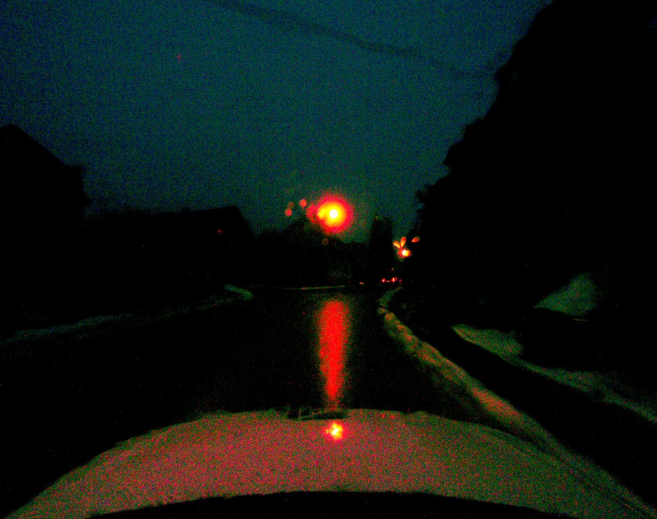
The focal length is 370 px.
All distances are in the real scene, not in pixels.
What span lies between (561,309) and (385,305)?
1122cm

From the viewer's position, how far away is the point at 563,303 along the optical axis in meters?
6.05

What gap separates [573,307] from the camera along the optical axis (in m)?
5.78

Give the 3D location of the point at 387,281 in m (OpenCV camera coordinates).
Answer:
(7.61, 2.78, 47.34)

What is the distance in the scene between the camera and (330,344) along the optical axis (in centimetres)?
779

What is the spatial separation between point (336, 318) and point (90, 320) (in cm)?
754

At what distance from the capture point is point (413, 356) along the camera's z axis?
6624 mm

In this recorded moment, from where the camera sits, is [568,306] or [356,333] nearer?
[568,306]

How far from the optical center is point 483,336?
8.33 meters

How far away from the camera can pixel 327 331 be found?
9.70 meters

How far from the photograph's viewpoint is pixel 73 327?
932 centimetres

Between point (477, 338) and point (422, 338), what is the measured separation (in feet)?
4.25

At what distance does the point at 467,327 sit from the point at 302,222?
44584 mm

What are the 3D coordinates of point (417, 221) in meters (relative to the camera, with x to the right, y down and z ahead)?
(2.96, -1.24, 12.43)

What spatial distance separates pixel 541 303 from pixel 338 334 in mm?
4604

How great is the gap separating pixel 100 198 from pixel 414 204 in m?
10.6

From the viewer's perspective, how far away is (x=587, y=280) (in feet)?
15.7

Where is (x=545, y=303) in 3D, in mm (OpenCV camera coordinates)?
(3723, 744, 6430)

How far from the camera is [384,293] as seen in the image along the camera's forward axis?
1056 inches
